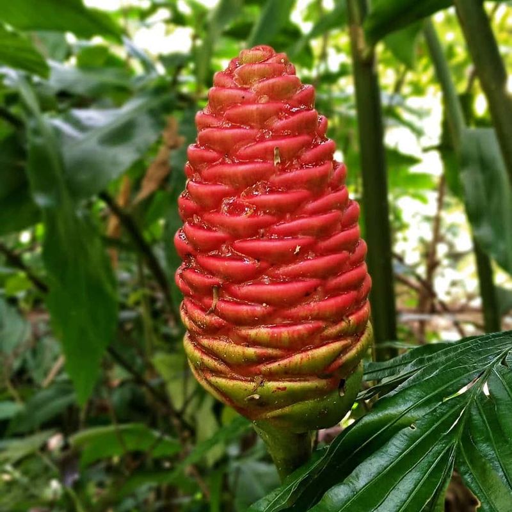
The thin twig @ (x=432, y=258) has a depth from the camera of 86 cm.
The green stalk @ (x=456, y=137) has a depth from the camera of 52 cm.
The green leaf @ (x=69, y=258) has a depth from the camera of 56 cm.
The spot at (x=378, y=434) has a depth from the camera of 34 cm.
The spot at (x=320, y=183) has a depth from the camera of 34 cm.
